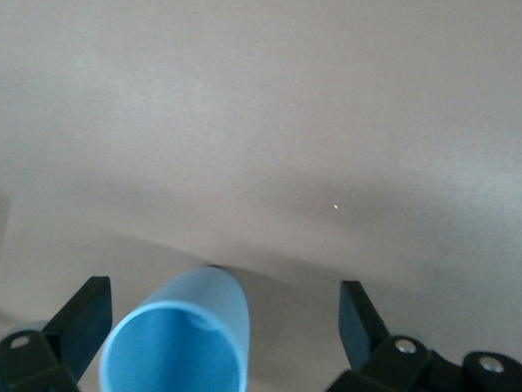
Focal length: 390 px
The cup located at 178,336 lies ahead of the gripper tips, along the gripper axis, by 11 cm.
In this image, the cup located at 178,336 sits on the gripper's left.
